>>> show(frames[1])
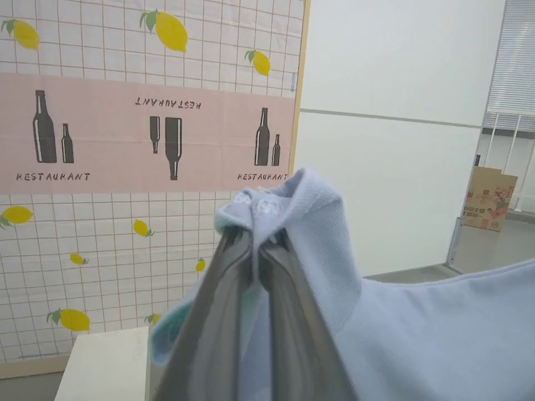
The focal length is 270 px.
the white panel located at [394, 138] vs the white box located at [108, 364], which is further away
It's the white panel.
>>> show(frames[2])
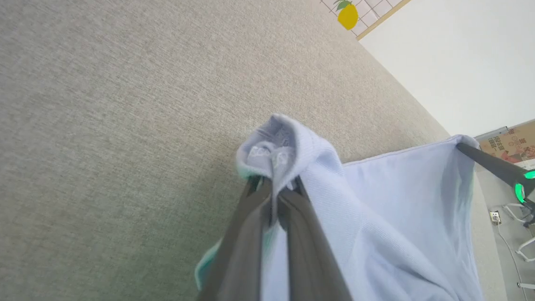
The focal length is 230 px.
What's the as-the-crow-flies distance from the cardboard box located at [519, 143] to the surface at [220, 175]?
I get 3184 mm.
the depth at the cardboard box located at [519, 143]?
Depth: 2140 mm.
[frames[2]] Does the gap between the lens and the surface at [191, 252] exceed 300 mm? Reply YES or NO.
NO
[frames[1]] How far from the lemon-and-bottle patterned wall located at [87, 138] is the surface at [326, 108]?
My estimate is 836 mm.
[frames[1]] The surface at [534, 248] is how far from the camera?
Its depth is about 2244 mm.
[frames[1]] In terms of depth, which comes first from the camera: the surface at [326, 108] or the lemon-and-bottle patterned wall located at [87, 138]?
It's the lemon-and-bottle patterned wall located at [87, 138].
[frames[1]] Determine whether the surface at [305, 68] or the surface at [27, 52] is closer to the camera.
Closer: the surface at [27, 52]
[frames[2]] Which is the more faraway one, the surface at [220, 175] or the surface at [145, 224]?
The surface at [220, 175] is the more distant one.
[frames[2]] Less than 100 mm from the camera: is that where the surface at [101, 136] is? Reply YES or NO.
NO
